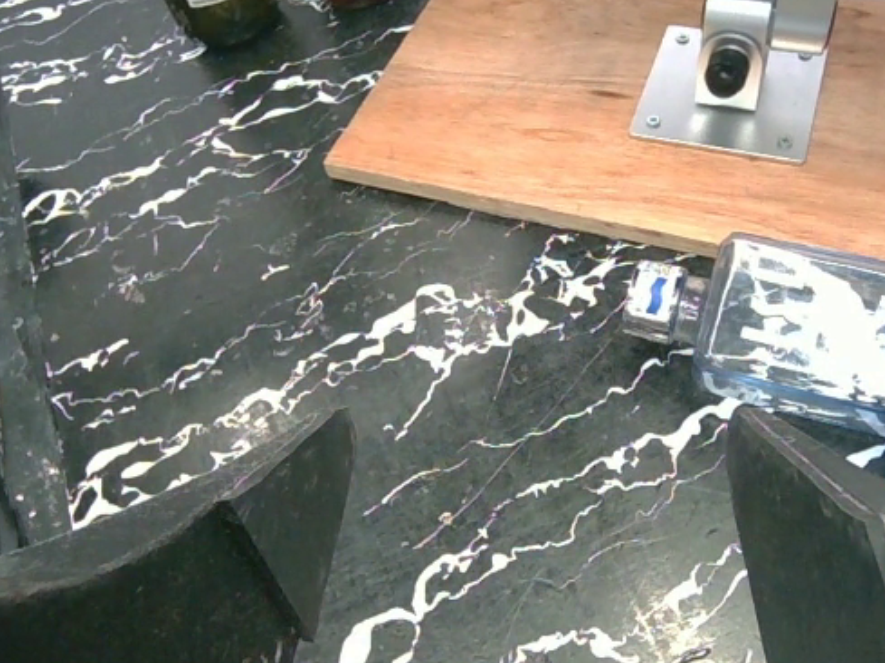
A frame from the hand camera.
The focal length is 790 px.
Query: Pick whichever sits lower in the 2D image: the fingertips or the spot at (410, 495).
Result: the spot at (410, 495)
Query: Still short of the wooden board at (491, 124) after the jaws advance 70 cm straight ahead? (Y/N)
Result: N
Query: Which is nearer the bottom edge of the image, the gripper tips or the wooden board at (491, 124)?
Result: the gripper tips
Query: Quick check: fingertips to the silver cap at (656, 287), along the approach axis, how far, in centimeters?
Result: 14.2
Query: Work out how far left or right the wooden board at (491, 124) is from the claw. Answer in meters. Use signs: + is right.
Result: -0.028
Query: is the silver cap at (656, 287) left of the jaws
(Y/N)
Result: N
